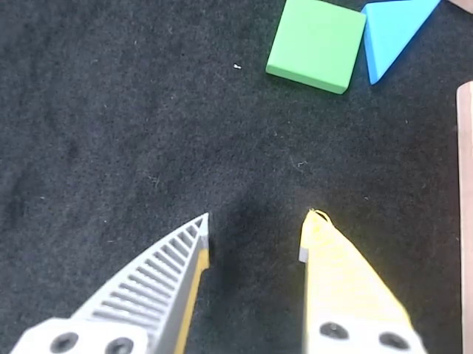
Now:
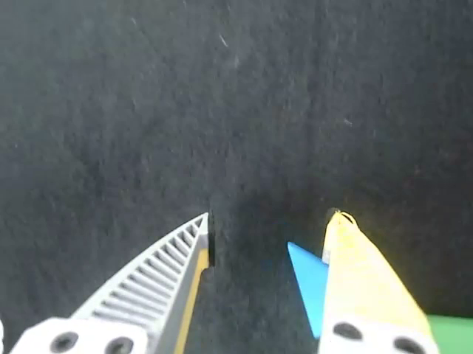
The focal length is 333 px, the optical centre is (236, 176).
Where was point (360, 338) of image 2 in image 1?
on the gripper
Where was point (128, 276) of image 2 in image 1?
on the gripper
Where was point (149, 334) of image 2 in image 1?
on the gripper
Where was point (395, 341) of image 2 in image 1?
on the gripper
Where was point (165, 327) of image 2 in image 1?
on the gripper
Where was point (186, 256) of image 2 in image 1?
on the gripper
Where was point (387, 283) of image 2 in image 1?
on the gripper
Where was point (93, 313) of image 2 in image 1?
on the gripper
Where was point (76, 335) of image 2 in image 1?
on the gripper
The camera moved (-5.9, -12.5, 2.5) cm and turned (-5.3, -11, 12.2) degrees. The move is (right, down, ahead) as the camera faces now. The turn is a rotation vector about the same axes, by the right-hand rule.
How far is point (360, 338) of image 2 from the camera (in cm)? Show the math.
Match in image 1: it moves with the camera, so can't triangulate
Estimated depth ≈ 7.3 cm
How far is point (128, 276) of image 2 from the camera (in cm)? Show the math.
Match in image 1: it moves with the camera, so can't triangulate
Estimated depth ≈ 9.5 cm
